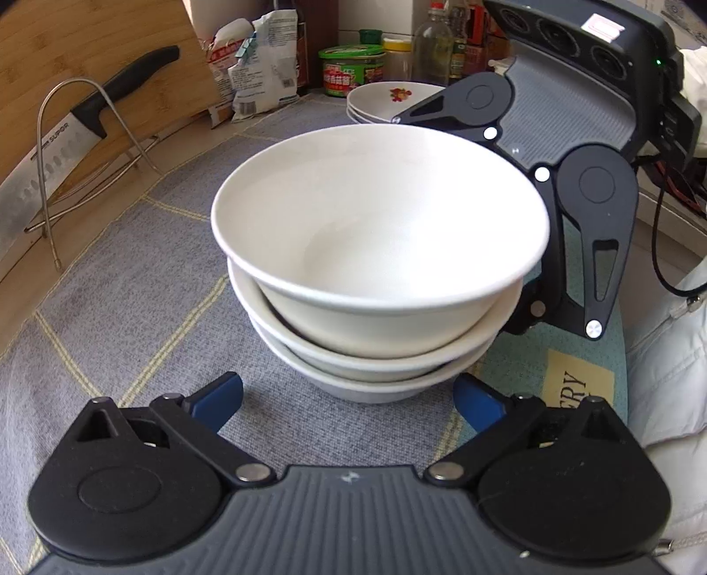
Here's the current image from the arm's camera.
1. Please report the distance between the lens and the grey checked mat at x=133, y=283. I need it in centimetres.
19.9 cm
2. Please report the distance between the lens and the spot at x=161, y=332. I need it in centimetres.
17.6 cm
3. Please report the distance between the lens and the spot at x=593, y=250. I need it in centimetres.
11.1 cm
